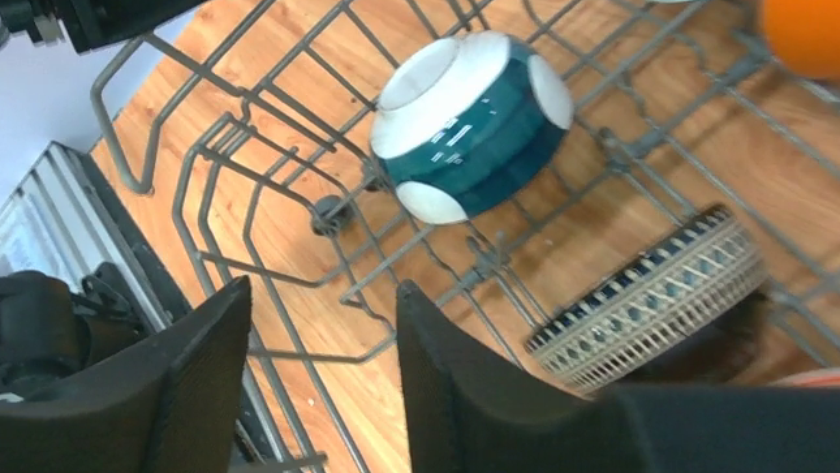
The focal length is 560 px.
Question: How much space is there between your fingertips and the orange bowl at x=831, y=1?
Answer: The gap between the jaw tips and the orange bowl at x=831, y=1 is about 0.253 m.

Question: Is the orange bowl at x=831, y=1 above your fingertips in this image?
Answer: Yes.

